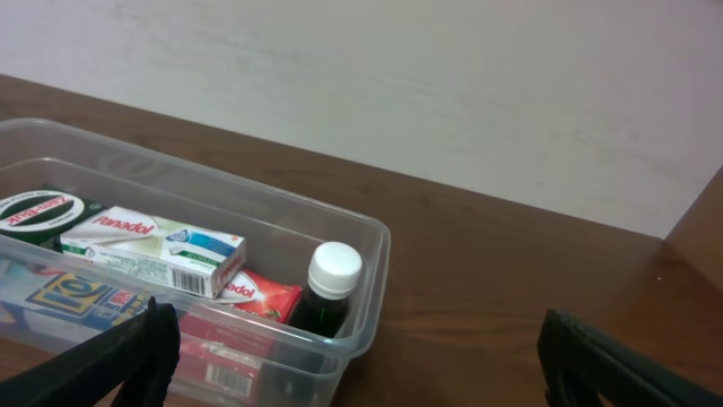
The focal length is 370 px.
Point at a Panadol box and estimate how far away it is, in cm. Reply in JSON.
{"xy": [172, 253], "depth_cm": 25.9}
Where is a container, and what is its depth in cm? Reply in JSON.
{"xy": [111, 171], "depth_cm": 30.7}
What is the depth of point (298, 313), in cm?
24.5
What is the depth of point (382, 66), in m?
0.541
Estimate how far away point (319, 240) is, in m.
0.306
